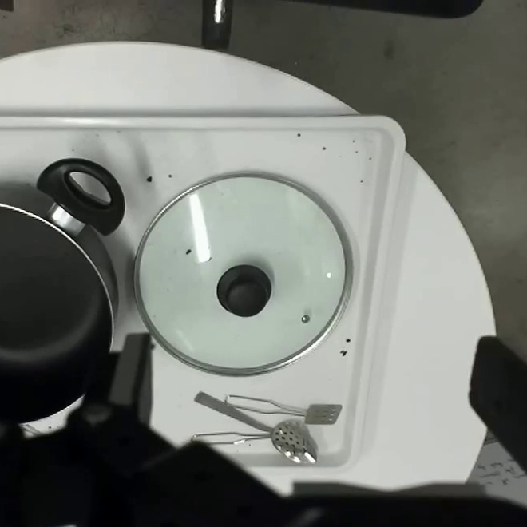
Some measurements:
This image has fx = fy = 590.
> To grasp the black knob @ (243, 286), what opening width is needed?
6.1 centimeters
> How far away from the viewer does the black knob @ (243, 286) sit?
63.6 centimeters
